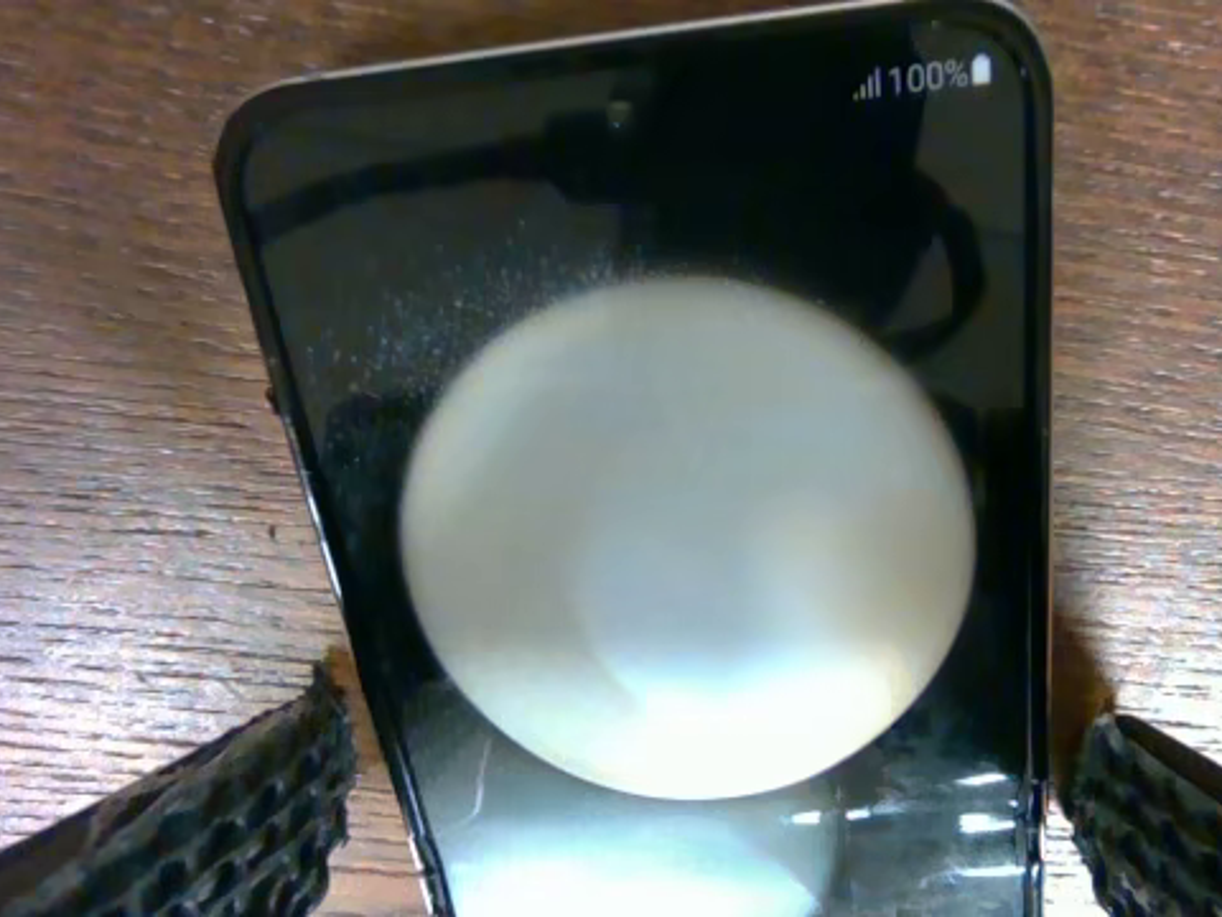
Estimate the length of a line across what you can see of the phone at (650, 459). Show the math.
True span ≈ 7.8 cm
Endpoints: (296, 459), (1047, 459)
Span in pixels = 1047 - 296 = 751 px
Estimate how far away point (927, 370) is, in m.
0.081
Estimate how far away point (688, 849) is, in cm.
9.8
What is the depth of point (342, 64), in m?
0.076
